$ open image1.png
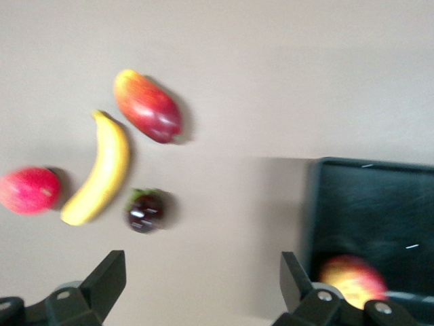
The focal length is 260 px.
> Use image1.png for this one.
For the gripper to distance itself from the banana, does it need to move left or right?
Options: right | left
right
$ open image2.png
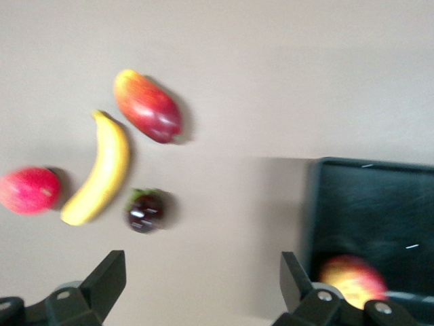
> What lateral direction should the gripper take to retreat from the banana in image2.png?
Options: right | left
right
